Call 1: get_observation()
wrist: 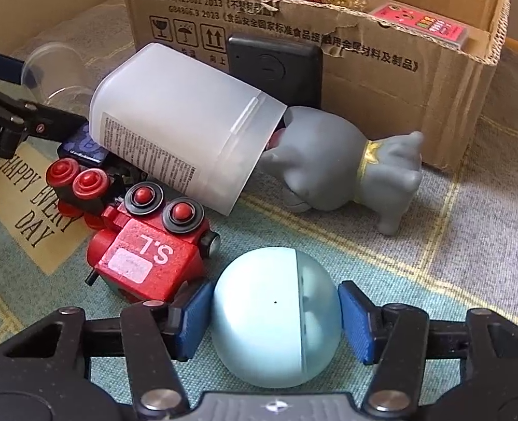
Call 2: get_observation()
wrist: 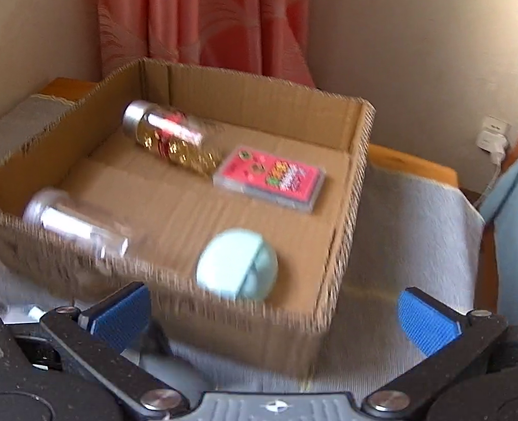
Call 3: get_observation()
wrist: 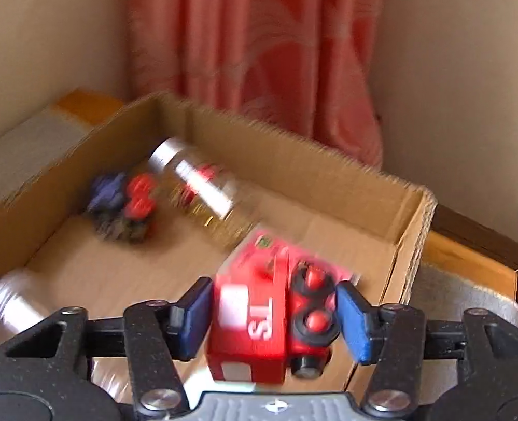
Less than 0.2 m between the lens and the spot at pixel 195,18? No.
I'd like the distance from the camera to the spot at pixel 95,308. 0.243 m.
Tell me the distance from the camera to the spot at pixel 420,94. 0.891 m.
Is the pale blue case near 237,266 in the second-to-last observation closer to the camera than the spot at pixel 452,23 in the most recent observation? Yes.
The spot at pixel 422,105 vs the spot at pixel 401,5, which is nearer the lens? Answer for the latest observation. The spot at pixel 401,5.
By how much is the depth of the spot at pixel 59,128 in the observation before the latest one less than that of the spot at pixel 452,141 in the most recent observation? 0.628 m.
